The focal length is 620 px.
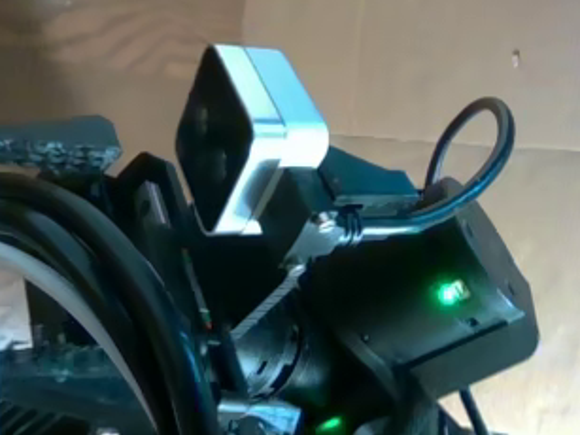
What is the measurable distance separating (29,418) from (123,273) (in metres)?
0.095

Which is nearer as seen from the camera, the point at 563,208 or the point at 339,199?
the point at 339,199

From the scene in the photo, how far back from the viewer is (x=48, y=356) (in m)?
0.145

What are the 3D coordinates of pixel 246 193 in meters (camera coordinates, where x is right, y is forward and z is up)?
(-0.012, 0.157, 0.006)

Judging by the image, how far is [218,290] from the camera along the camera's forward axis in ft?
0.625

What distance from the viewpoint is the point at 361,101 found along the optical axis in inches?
34.37

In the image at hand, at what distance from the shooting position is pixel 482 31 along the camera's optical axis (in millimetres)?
830

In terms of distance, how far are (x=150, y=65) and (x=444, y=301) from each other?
0.455 meters

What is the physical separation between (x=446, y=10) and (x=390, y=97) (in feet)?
0.415

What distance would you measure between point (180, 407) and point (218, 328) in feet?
0.341

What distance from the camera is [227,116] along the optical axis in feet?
0.516

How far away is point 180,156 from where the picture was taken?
0.181 meters

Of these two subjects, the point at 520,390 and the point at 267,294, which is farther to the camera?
the point at 520,390

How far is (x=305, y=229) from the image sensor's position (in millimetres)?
152

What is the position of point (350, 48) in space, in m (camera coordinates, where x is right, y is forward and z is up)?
(0.078, 0.864, 0.229)

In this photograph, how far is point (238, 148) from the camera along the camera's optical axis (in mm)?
153

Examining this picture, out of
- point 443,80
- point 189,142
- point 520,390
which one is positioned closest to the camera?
point 189,142
